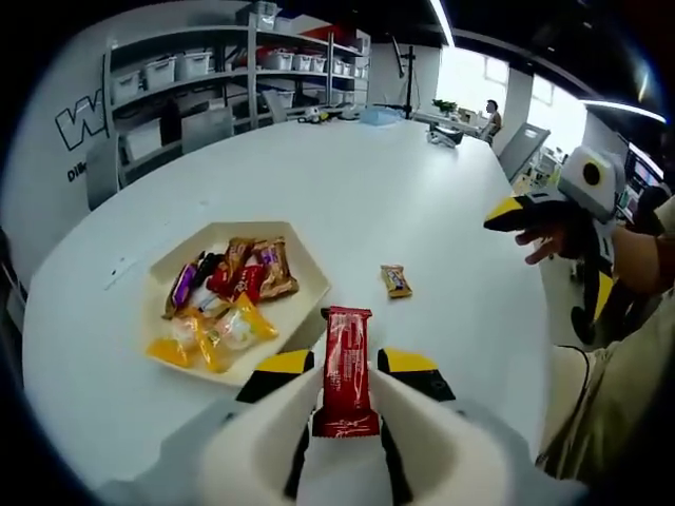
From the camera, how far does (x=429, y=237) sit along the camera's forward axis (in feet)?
1.01

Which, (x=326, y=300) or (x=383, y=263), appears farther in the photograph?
(x=383, y=263)

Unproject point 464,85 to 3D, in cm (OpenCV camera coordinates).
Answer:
(271.5, -370.6, 334.7)

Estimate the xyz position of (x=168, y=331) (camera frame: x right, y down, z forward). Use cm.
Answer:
(-17.7, 8.0, 16.3)

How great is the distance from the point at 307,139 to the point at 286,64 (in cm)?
228.0

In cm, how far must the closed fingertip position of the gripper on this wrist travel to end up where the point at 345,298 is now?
10.0

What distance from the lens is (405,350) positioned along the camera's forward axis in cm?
18.0

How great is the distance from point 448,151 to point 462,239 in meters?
0.65

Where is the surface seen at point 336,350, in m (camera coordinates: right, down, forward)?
(-0.004, 0.062, 0.130)

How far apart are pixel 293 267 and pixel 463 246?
0.24m

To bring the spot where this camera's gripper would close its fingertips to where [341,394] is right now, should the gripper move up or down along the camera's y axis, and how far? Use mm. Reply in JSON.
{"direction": "down", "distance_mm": 31}

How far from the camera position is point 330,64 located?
2.42 meters

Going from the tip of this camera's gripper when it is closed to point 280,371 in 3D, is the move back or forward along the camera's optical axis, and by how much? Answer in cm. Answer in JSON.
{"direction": "back", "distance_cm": 4.1}

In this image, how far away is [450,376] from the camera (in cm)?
15.8

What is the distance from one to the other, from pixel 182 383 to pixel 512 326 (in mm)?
346

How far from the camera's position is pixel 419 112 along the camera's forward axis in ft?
8.68

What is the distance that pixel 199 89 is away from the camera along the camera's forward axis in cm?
157.0

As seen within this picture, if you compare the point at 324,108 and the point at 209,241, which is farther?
the point at 324,108

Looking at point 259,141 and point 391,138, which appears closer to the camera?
point 259,141

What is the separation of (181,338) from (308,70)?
3.26 metres

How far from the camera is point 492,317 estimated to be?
20.2cm

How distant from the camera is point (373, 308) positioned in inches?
8.51

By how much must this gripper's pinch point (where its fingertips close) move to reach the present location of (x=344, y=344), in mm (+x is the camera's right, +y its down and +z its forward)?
(4, 8, 10)

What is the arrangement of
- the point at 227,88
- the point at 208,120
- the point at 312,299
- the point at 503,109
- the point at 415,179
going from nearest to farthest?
the point at 312,299, the point at 415,179, the point at 208,120, the point at 227,88, the point at 503,109

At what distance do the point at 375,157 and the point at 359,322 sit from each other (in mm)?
543

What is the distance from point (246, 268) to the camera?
219 millimetres

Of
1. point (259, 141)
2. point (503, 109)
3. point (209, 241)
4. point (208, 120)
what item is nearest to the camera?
point (209, 241)
